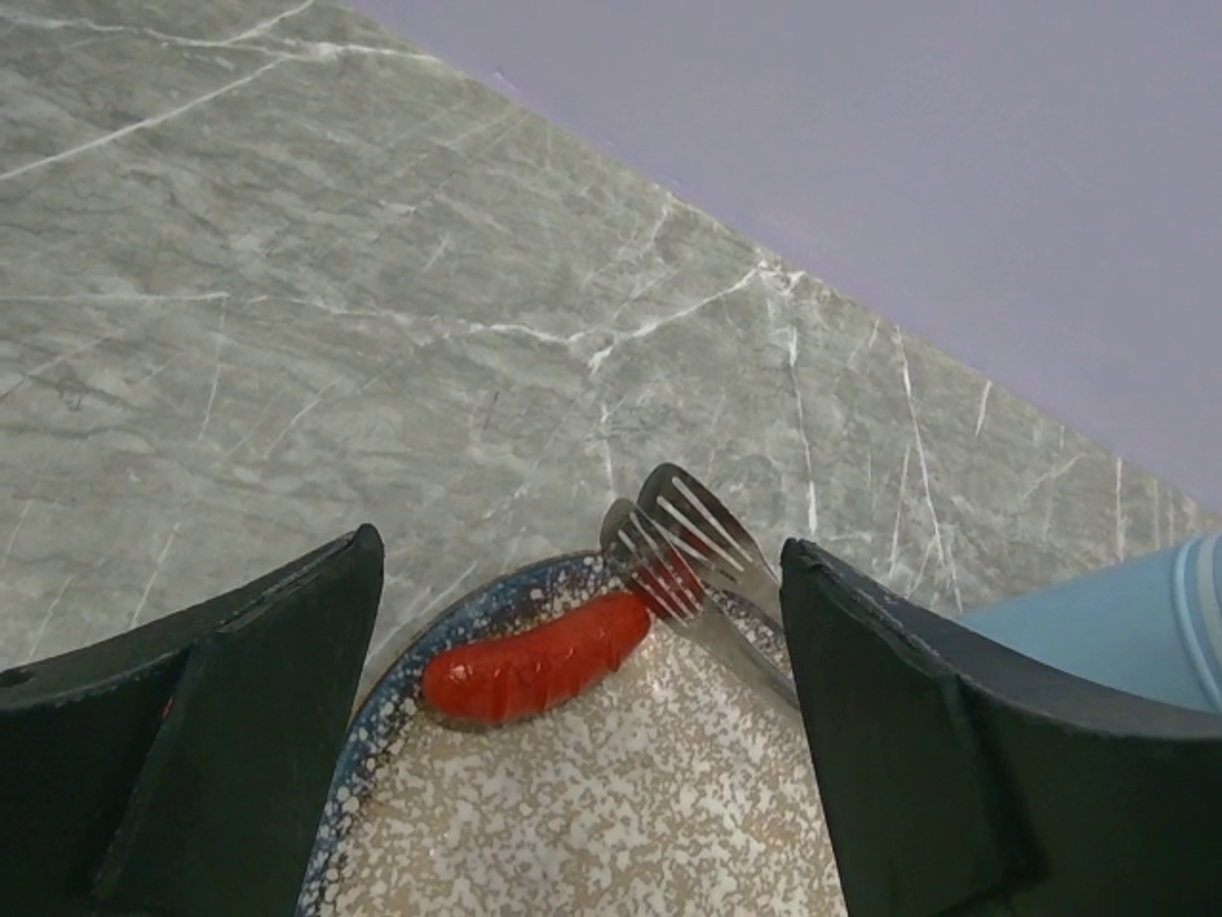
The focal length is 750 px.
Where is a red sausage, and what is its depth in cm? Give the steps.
Position in the image: (503, 679)
Endpoints: (528, 630), (554, 706)
Span in pixels = sqrt((554 - 528)**2 + (706 - 630)**2) = 80 px
Physical span ~ 2.9 cm
Depth = focal length * physical span / span in pixels = 750 * 2.9 / 80 = 27.2 cm
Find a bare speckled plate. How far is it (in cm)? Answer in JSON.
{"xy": [659, 793], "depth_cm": 29.1}
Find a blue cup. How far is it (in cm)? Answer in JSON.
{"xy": [1135, 625], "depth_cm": 30.1}
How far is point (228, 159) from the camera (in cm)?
33.3
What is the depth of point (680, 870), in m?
0.282
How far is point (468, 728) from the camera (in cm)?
26.7
